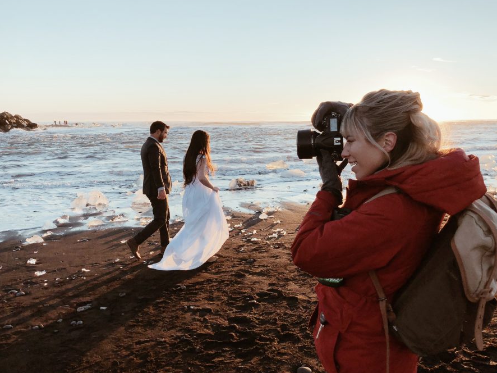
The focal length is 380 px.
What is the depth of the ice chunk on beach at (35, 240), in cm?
701.0
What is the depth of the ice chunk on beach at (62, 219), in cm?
837.5
